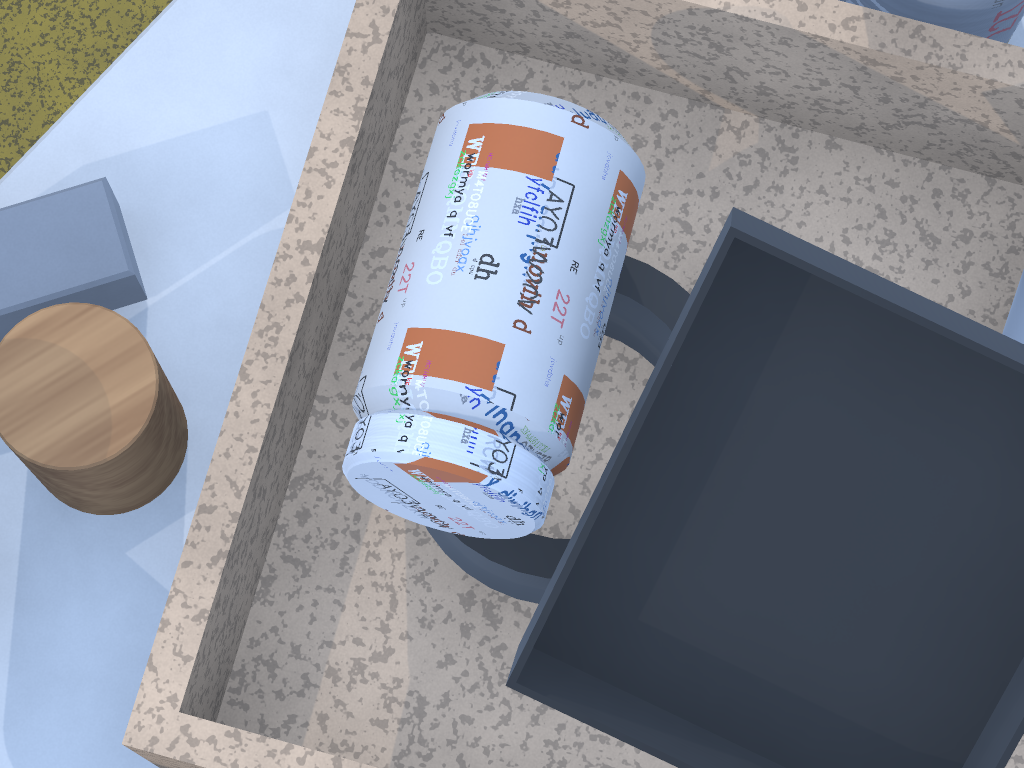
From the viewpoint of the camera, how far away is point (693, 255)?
0.722m

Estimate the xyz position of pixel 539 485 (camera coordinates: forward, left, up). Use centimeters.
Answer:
(60.0, -0.7, -2.7)

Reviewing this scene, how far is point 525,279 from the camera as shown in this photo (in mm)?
603

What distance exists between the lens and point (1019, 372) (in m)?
0.617

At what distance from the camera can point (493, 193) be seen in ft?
2.006

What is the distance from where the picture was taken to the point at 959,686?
2.095 feet

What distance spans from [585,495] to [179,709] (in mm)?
152

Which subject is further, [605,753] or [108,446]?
[605,753]

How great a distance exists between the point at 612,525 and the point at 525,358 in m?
0.067

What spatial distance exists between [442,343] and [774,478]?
0.104m

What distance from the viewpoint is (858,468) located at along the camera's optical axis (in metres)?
0.628

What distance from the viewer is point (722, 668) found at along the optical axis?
2.116ft

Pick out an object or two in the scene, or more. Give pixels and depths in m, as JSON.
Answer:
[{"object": "cylinder", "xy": [90, 408], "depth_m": 0.643}]

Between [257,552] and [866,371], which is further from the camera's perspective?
[257,552]

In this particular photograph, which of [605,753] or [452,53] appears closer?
[605,753]

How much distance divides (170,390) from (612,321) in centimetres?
13.5

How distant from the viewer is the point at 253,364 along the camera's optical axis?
63.7 centimetres

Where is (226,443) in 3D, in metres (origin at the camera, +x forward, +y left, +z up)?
(0.632, 0.079, -0.016)
